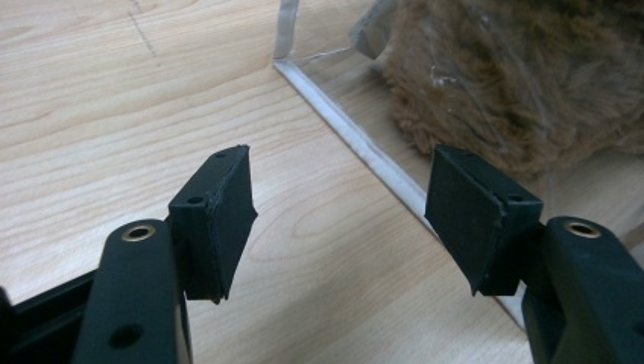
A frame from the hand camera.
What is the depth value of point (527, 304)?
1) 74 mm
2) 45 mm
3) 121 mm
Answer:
1) 74 mm
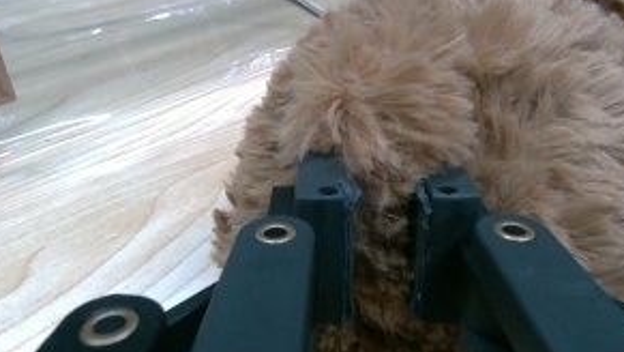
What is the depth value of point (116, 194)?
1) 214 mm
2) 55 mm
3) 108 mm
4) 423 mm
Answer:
1) 214 mm
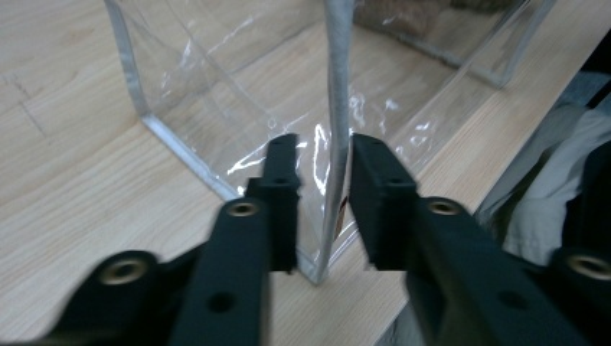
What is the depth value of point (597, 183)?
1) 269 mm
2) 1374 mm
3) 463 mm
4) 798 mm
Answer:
1) 269 mm
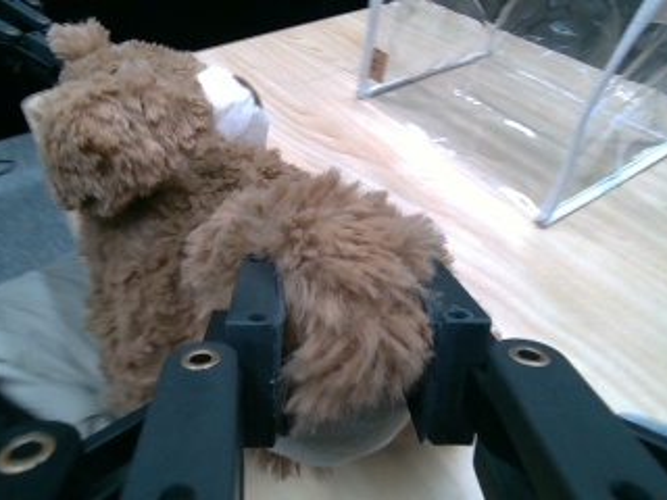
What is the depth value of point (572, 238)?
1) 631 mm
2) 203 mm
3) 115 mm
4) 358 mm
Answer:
4) 358 mm
